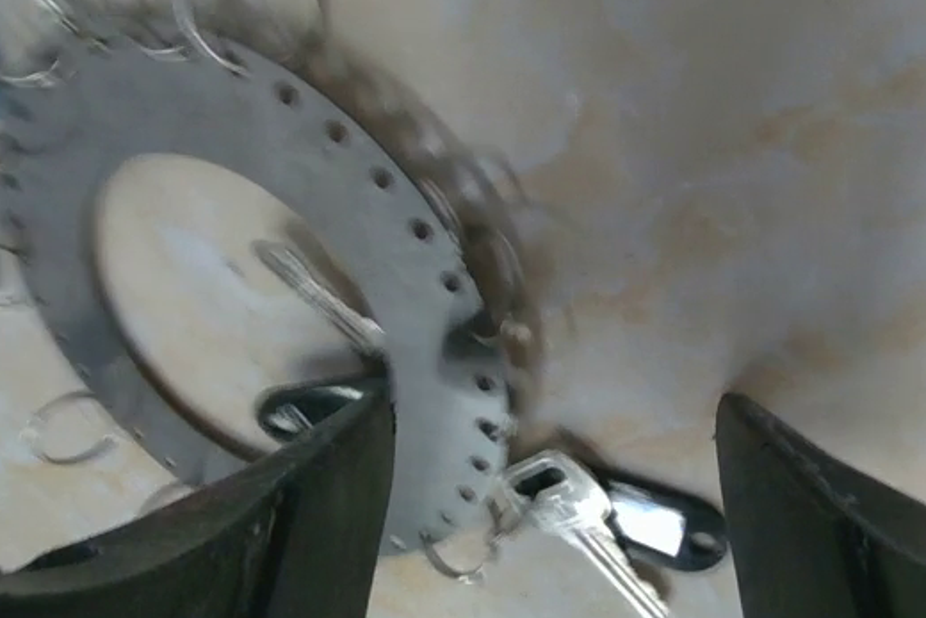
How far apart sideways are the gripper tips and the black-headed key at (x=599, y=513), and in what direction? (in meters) Estimate: 0.009 m right.
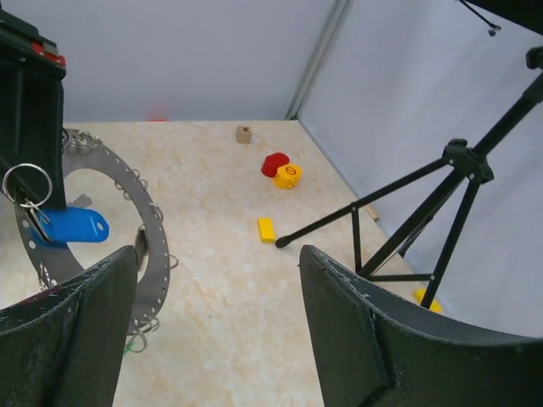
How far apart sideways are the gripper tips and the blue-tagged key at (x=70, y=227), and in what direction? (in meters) Estimate: 0.084 m left.
